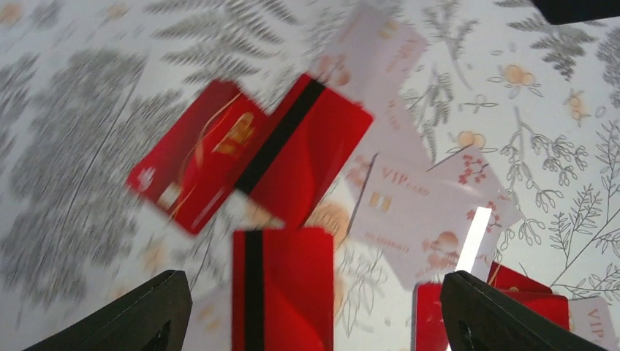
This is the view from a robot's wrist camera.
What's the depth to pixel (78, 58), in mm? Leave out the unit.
198
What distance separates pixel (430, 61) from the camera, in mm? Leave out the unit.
206
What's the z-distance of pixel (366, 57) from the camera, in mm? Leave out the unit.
205
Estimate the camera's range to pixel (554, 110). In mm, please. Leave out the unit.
204
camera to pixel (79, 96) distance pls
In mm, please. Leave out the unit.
194
